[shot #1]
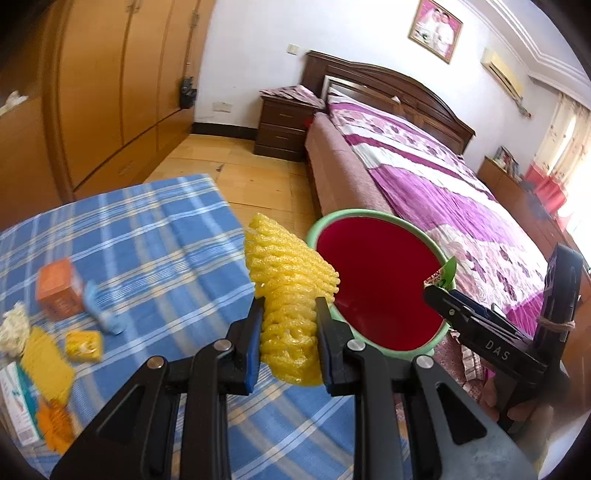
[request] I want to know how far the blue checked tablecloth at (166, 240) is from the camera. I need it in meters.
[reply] 0.260
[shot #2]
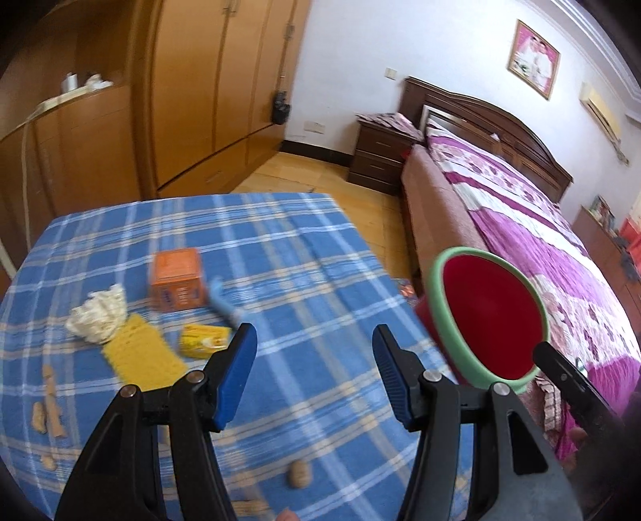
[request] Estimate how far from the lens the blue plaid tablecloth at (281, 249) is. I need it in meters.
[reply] 0.315
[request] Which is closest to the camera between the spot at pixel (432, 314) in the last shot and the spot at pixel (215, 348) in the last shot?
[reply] spot at pixel (215, 348) in the last shot
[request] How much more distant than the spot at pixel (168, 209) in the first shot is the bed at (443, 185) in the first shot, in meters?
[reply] 0.690
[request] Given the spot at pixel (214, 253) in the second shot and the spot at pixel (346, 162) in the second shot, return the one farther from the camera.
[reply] spot at pixel (346, 162) in the second shot
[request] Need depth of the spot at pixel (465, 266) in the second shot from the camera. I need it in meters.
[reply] 0.371
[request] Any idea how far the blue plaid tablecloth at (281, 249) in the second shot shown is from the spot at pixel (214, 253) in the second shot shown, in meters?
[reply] 0.086
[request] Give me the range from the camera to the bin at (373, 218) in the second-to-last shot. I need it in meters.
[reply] 0.362
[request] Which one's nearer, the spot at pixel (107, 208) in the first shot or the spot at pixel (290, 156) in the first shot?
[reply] spot at pixel (107, 208) in the first shot
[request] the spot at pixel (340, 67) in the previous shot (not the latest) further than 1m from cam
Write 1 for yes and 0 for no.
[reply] 1
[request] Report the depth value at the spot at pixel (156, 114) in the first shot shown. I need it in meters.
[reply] 1.038
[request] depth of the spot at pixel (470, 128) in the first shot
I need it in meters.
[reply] 1.785
